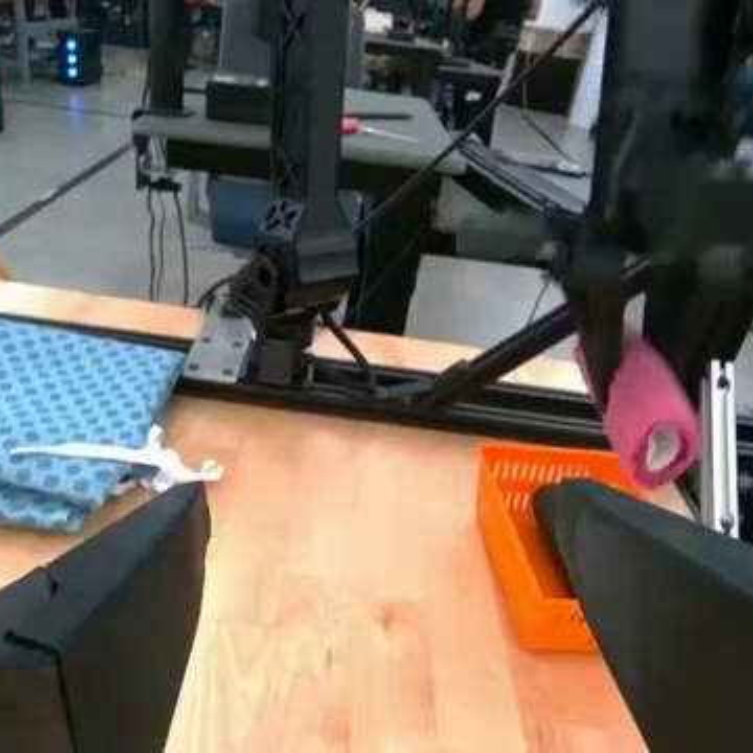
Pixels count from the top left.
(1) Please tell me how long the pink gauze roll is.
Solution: roughly 2.3 in
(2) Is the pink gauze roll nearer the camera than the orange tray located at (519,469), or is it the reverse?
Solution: the pink gauze roll
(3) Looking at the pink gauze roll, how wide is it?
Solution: roughly 1.6 in
